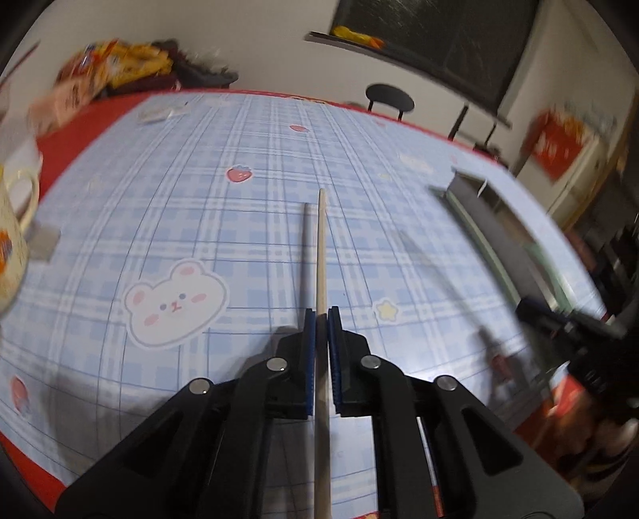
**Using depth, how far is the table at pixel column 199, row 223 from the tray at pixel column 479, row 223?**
~0.30m.

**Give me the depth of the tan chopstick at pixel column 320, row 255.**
~0.16m.

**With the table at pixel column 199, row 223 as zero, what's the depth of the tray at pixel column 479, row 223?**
~0.08m.

